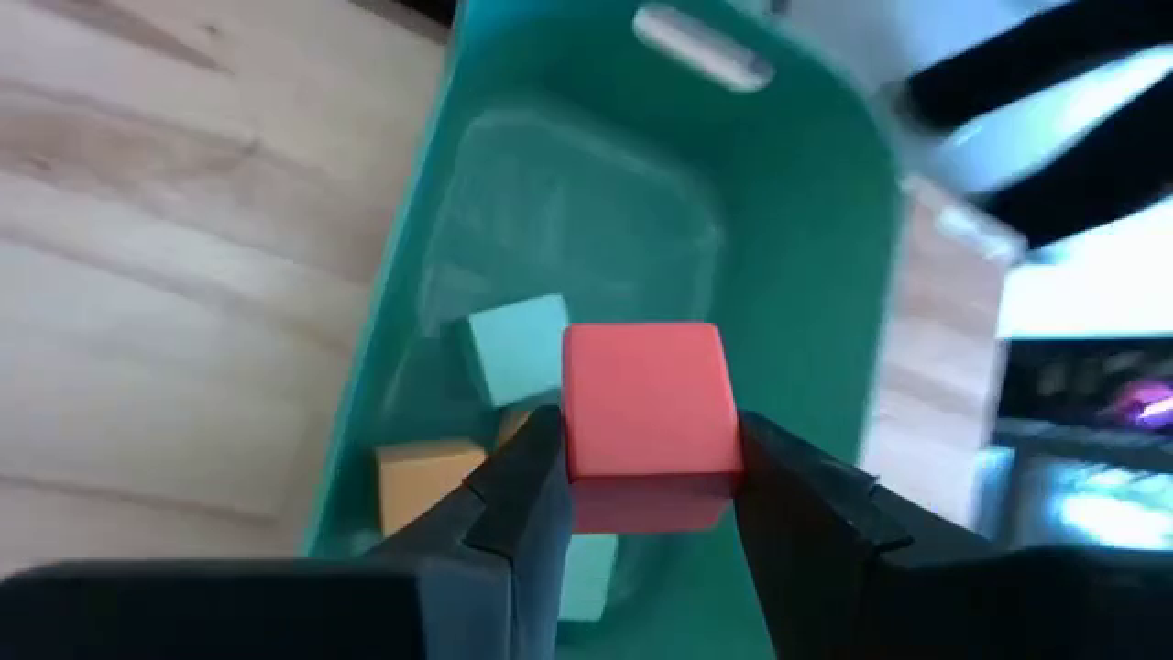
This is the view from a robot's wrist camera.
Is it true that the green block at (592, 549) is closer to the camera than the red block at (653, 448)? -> no
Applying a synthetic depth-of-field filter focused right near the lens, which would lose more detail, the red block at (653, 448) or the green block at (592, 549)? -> the green block
